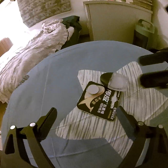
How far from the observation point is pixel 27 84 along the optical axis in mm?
178

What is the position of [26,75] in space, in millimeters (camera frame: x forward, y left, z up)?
(205, 183, 29)

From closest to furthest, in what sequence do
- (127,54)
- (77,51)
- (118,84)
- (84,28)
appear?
(118,84) < (127,54) < (77,51) < (84,28)

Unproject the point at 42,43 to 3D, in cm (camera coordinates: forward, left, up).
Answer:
(53.3, 34.3, 33.6)

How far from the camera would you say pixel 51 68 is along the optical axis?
7.77 inches

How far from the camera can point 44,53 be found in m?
0.46

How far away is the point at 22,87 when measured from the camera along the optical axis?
17.6 centimetres

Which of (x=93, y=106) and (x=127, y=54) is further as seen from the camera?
(x=127, y=54)

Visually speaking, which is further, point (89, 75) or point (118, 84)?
point (89, 75)

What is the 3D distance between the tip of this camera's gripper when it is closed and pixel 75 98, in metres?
0.02

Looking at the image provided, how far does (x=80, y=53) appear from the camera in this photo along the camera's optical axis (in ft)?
0.71

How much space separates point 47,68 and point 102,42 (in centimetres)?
19.2

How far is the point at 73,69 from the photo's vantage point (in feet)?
0.60

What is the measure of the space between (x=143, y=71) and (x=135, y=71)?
0.03 metres

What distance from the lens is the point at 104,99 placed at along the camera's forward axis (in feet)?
0.40

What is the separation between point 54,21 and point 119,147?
5.482ft

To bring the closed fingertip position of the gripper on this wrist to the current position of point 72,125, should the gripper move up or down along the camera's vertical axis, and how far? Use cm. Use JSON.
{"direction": "down", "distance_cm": 2.5}

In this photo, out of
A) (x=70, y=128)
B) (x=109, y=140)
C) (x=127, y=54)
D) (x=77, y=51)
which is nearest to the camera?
(x=109, y=140)

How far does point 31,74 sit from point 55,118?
171 millimetres

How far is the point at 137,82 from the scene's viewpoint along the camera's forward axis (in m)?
0.14

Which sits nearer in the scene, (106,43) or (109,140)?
(109,140)

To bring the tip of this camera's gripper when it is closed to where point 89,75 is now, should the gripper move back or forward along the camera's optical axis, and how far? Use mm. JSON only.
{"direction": "forward", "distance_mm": 36}

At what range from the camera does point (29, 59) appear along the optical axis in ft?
1.25

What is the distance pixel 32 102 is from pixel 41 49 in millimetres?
471

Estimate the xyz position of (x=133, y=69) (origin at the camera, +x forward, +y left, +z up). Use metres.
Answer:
(0.156, -0.113, 0.035)

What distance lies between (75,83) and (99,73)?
0.05 meters

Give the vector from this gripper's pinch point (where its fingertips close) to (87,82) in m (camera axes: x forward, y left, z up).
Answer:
(0.026, -0.002, 0.042)
